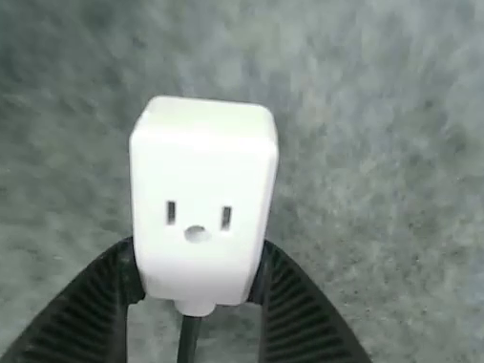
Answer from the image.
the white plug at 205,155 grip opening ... 3 cm
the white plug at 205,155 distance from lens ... 9 cm
